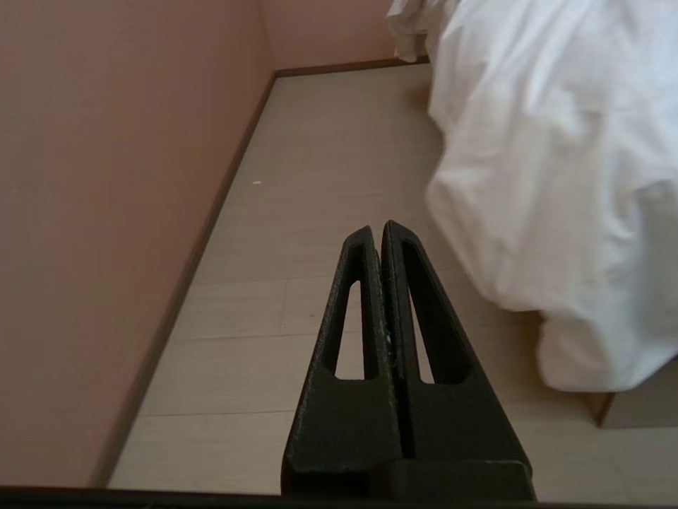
distance from camera to the spot at pixel (x=74, y=240) - 3 feet
distance from camera to the spot at pixel (x=368, y=80) - 8 feet
distance from camera to the spot at pixel (x=424, y=31) - 7 feet
distance from camera to the spot at pixel (x=306, y=66) - 9 feet
